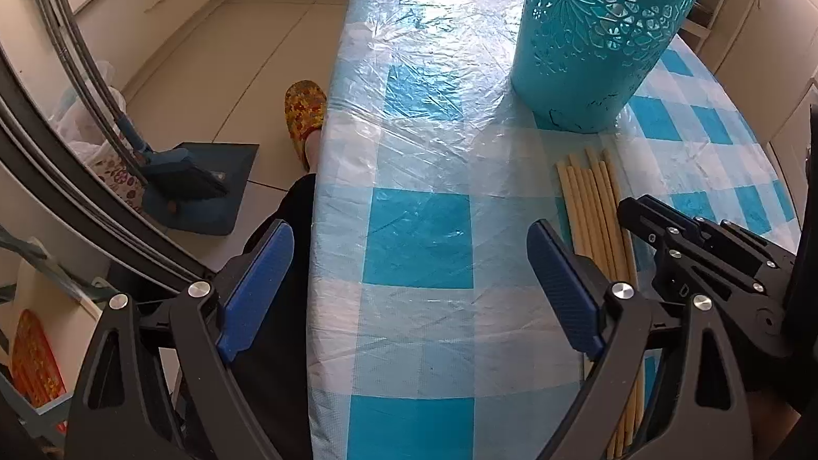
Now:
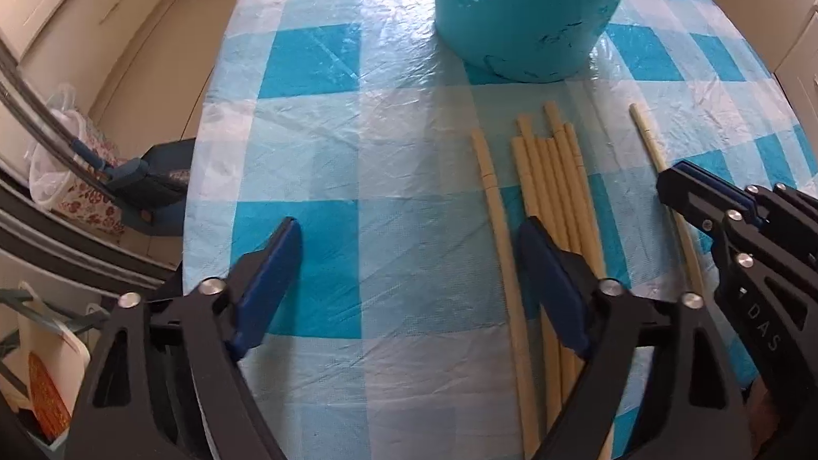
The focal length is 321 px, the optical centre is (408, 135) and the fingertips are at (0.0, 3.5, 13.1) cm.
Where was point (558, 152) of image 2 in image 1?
[595, 182]
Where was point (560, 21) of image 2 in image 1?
[604, 93]
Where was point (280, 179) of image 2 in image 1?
[408, 175]
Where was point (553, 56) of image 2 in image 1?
[594, 115]
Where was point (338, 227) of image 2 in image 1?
[455, 212]
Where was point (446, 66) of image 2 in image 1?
[521, 113]
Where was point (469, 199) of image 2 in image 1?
[542, 202]
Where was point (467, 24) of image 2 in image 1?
[540, 86]
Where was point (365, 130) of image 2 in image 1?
[470, 150]
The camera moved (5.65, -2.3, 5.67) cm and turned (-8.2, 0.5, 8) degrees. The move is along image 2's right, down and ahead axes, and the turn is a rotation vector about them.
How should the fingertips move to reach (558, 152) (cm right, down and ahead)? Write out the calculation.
Match in image 1: (595, 182)
Lens distortion: large, but it mostly cancels out here
With the camera's turn undone = (595, 182) rotated by (8.2, -0.5, -8) degrees = (592, 110)
Shift in y = 110 - 152 = -42 px
Pixels from centre = 110 - 135 = -25 px
Depth = (focal length * move down - pixels from centre * move ahead) / shift = (321 * (-2.3) - (-25) * 5.67) / (-42) = (-738.3 - (-141.75)) / (-42) = -596.55 / (-42) = 14.2 cm
Right of the camera ≈ 7.2 cm
Down from the camera ≈ 0.8 cm
From the fingertips = (right, down, depth) - fingertips = (7.2, 0.8, 14.2) - (0.0, 3.5, 13.1) = (7.2, -2.7, 1.1) cm
Is that point where the fingertips would close? no
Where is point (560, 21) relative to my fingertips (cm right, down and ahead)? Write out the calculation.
Match in image 1: (604, 93)
Lens distortion: too large to triangulate
Estimated depth ≈ 12.0 cm
Right of the camera ≈ 6.5 cm
Down from the camera ≈ -4.9 cm
From the fingertips = (right, down, depth) - fingertips = (6.5, -4.9, 12.0) - (0.0, 3.5, 13.1) = (6.5, -8.4, -1.1) cm
Is that point where the fingertips would close? no
